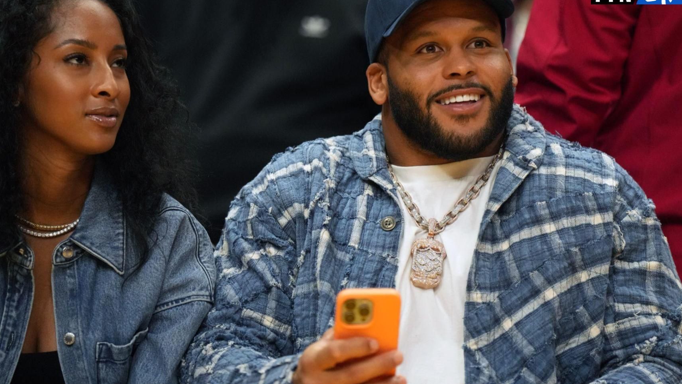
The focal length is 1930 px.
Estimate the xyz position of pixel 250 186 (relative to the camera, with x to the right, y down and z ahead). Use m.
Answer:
(-0.25, -0.02, 5.35)

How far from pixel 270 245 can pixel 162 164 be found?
0.51 m

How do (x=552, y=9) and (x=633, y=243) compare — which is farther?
(x=552, y=9)

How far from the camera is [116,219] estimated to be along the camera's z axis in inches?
206

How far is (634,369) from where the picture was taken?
15.4 ft

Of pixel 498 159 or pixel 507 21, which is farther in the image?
pixel 507 21

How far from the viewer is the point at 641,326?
189 inches

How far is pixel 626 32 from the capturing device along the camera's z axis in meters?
5.66

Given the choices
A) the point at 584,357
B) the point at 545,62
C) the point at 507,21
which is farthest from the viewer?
the point at 507,21

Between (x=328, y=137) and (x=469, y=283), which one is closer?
(x=469, y=283)

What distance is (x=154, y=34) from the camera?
6292 mm

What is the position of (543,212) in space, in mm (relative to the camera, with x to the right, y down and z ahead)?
(520, 51, 4975)

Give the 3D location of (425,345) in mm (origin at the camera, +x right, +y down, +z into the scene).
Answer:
(210, 383, 4827)

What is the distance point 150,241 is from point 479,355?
0.97 m

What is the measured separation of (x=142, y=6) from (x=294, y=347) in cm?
163

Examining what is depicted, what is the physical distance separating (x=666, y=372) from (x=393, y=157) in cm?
113

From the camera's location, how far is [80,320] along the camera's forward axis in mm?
4909

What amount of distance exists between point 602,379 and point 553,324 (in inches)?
9.2

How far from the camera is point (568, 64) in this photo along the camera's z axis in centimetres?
567

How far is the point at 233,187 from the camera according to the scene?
6.17m

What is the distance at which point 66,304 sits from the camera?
4.93 meters

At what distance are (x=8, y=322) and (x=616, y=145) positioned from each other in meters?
1.94

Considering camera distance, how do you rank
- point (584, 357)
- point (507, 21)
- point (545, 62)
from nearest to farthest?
1. point (584, 357)
2. point (545, 62)
3. point (507, 21)
